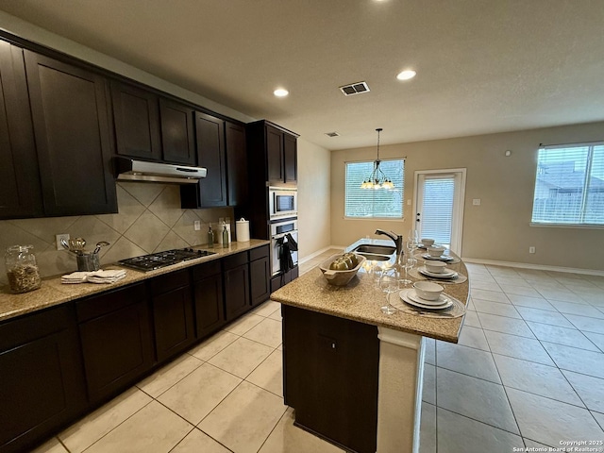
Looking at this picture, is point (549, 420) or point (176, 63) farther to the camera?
point (176, 63)

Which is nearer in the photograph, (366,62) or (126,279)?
(126,279)

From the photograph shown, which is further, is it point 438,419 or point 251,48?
point 251,48

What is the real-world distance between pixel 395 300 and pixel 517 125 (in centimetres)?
489

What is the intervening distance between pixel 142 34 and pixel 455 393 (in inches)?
141

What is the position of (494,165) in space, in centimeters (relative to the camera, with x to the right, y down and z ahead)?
(381, -120, 478)

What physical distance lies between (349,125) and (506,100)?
2094mm

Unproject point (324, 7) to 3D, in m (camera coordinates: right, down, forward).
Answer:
(0.14, -1.42, 1.56)

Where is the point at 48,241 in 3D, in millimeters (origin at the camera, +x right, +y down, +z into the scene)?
(-1919, 111, 1833)

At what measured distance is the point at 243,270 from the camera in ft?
9.50

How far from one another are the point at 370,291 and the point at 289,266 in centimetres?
221

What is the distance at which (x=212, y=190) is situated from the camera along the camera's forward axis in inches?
109

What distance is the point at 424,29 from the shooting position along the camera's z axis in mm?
1784

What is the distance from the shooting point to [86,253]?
6.25ft

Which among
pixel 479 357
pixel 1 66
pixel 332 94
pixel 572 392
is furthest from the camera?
pixel 332 94

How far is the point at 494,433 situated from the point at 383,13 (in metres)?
2.80

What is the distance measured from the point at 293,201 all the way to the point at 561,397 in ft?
11.0

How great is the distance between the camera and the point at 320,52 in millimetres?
2045

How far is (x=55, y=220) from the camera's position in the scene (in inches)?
73.3

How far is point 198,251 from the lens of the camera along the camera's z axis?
2.57m

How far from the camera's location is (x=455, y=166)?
5078mm

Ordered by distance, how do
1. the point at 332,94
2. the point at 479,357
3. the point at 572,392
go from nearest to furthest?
the point at 572,392, the point at 479,357, the point at 332,94

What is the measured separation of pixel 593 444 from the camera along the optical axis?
4.71ft
